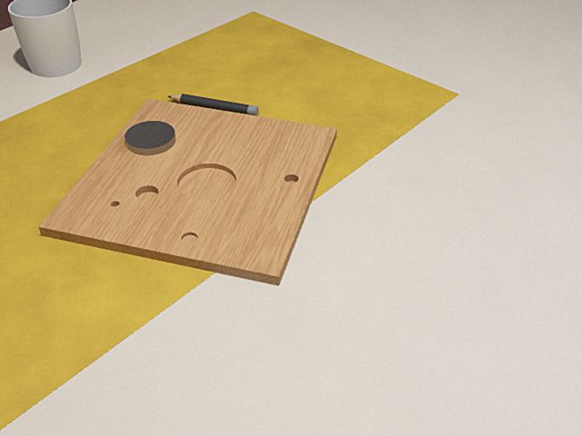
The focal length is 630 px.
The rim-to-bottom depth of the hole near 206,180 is 0.006 meters.
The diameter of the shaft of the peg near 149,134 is 0.047 meters.
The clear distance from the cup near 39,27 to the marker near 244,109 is 0.131 meters.
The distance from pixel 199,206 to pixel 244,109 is 0.158 meters.
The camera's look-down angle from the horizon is 42 deg.
